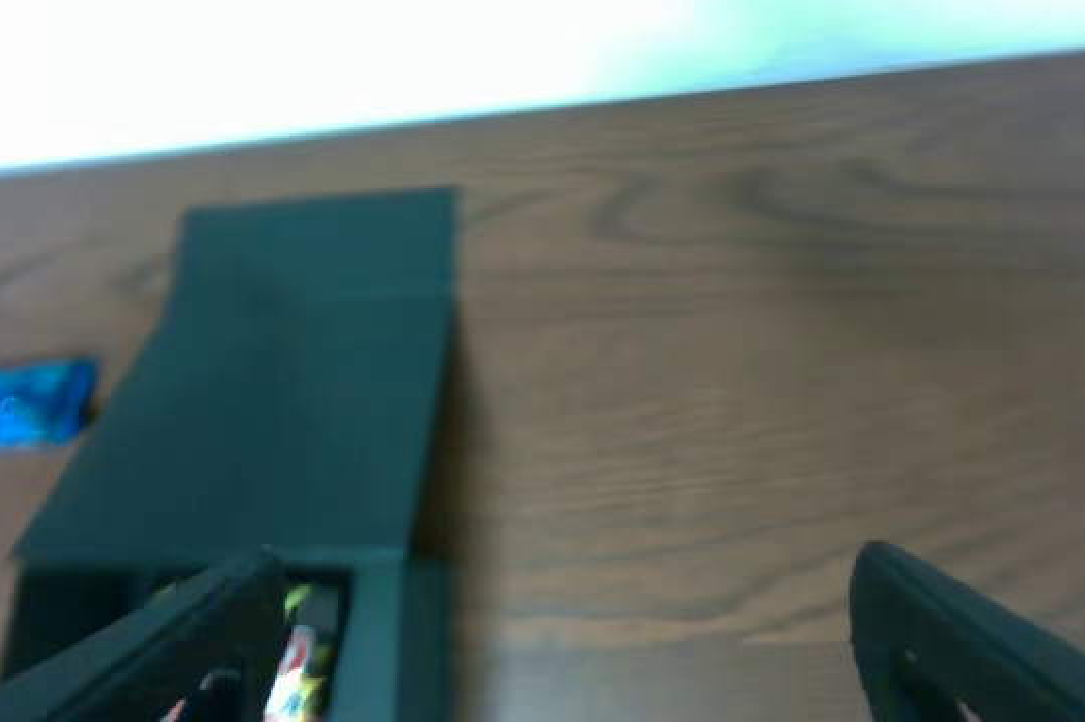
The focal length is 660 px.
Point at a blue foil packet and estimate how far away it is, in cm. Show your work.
Location: (9, 407)
Endpoints: (2, 369), (11, 447)
Size in pixels = √((11 - 2)² + (447 - 369)²) = 79 px
True size ≈ 5.0 cm
Distance from the camera = focal length · true size / size in pixels = 660 · 5.0 / 79 = 41.8 cm
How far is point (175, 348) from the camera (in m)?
0.418
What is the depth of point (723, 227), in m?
0.424
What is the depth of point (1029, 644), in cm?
6.3
